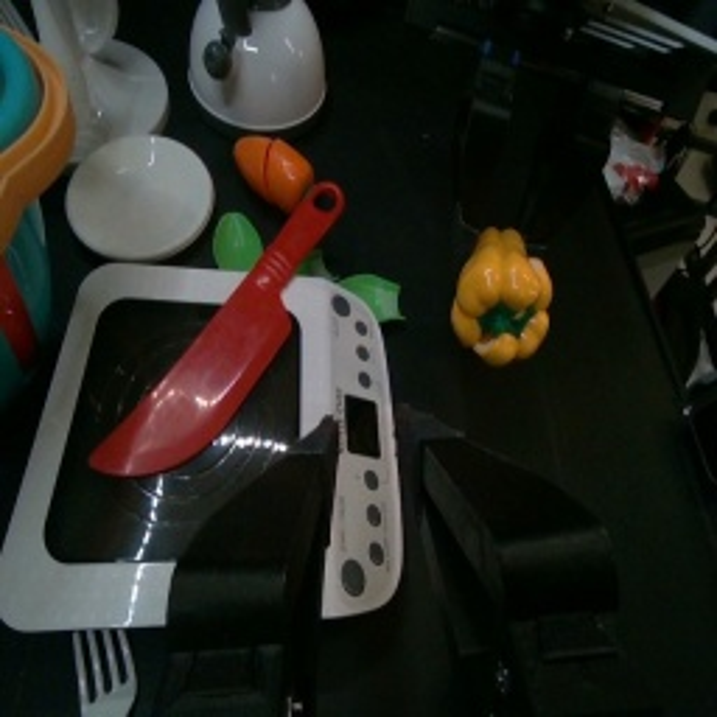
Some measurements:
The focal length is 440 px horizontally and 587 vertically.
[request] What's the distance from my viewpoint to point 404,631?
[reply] 23.6 cm
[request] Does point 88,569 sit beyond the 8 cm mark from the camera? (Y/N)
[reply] Y
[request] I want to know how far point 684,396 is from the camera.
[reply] 33.3 cm
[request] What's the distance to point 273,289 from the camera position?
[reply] 26.3 cm
